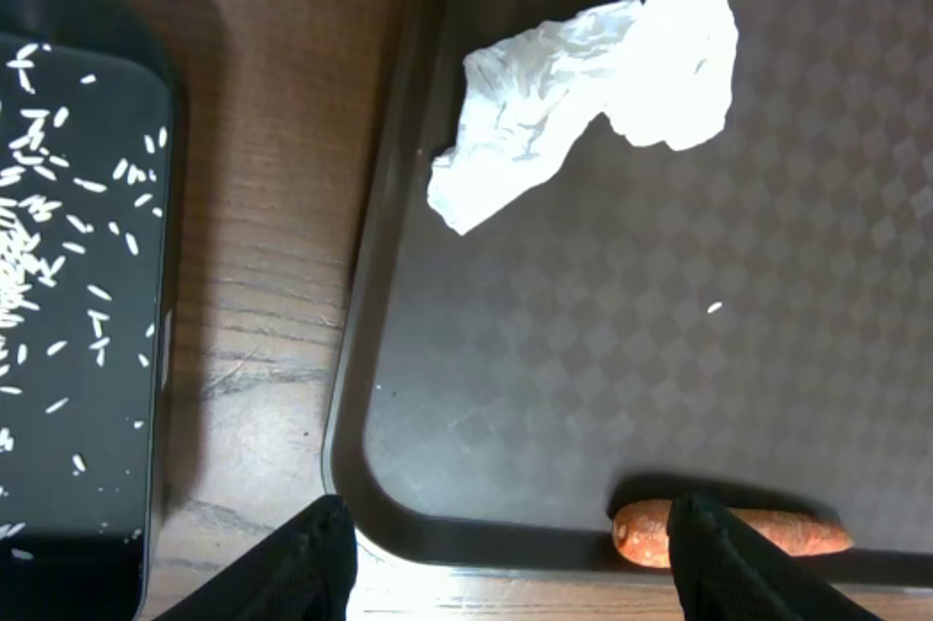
- After a horizontal flip of the image, would the carrot at pixel x=800, y=534 sit on the right side of the white tissue at pixel x=632, y=62?
= no
- Would the carrot at pixel x=800, y=534 need a longer hook than the white tissue at pixel x=632, y=62 to pull it in to the camera?
= yes
- Sweeping the carrot at pixel x=800, y=534 closer to the white tissue at pixel x=632, y=62: fingers go on which side of the carrot at pixel x=800, y=534, right or left, in the camera view?
= right
